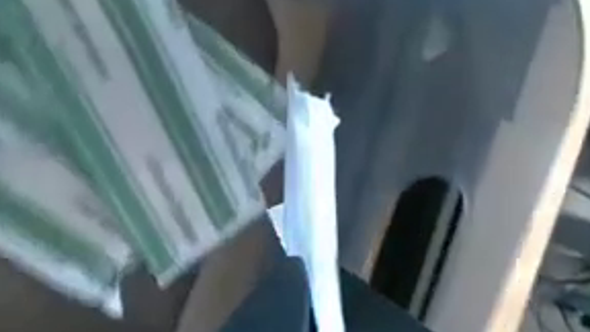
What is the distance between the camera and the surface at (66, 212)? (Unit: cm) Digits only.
15
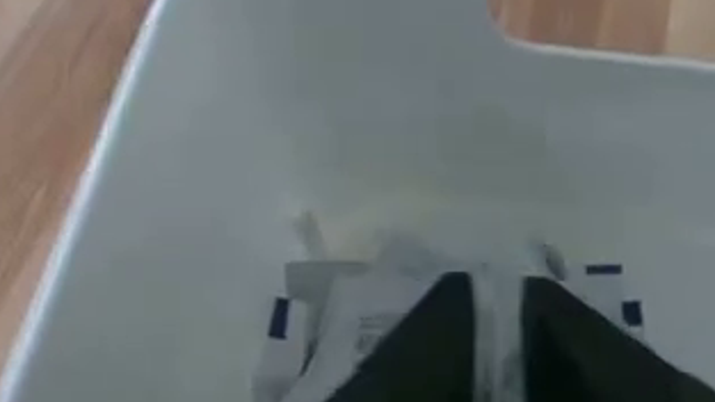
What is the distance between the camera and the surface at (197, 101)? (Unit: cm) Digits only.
10
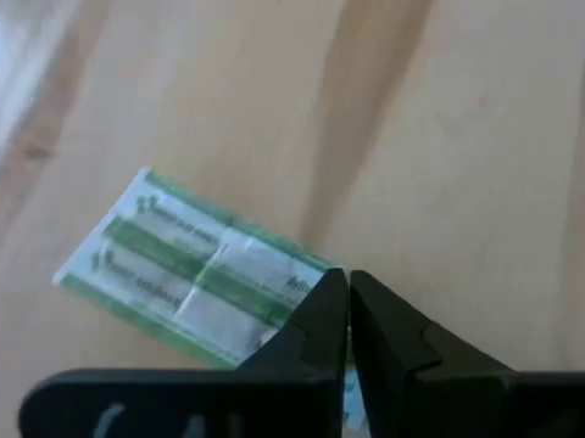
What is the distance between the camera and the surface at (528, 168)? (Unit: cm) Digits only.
12
